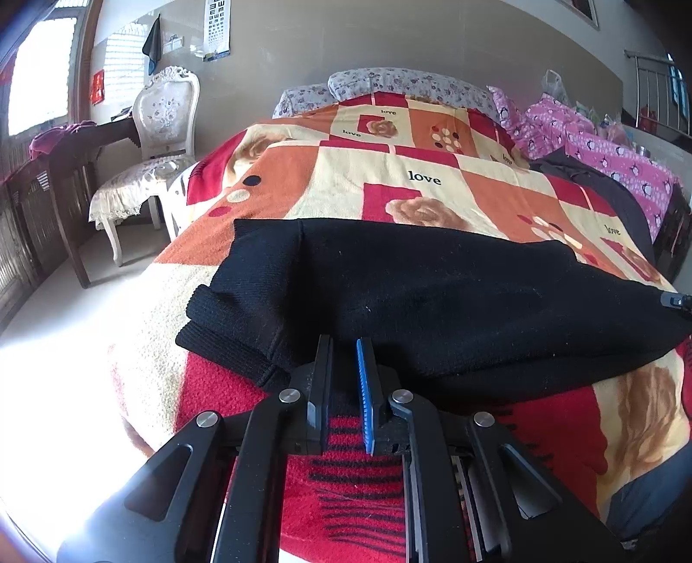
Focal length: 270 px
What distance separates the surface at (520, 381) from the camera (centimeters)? 11 centimeters
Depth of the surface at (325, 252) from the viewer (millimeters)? 166 millimeters
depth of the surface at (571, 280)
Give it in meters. 0.16 meters
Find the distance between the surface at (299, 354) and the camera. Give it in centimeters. 12 centimeters
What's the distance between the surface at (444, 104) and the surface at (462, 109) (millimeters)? 82 millimeters
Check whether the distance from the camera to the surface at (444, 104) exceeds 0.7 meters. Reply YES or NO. YES
